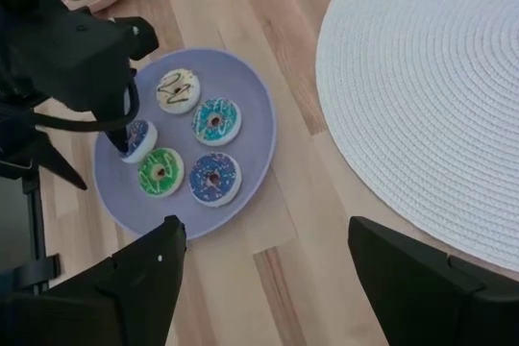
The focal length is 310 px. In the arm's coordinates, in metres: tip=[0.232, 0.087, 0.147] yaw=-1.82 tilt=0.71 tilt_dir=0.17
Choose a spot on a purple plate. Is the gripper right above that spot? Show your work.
Purple plate: pixel (252, 135)
Where the gripper would land: (317, 247)
Offset right in the image ≈ -0.052 m
Offset up in the image ≈ 0.103 m
Image right, in the arm's axes = (cos(yaw), sin(yaw)) = (cos(-1.82), sin(-1.82)) = (-0.247, -0.969)
Image up, in the arm's axes = (-sin(yaw), cos(yaw)) = (0.969, -0.247)
Move = offset right · image right + offset up · image up = -0.052 · (-0.247, -0.969) + 0.103 · (0.969, -0.247) = (0.113, 0.025) m
Target = tip + move = (0.232, 0.087) + (0.113, 0.025) = (0.345, 0.112) m
Distance to move = √(0.113² + 0.025²) = 0.116 m
Lined up (within 0.02 m)? 0.116 ≥ 0.02, so no
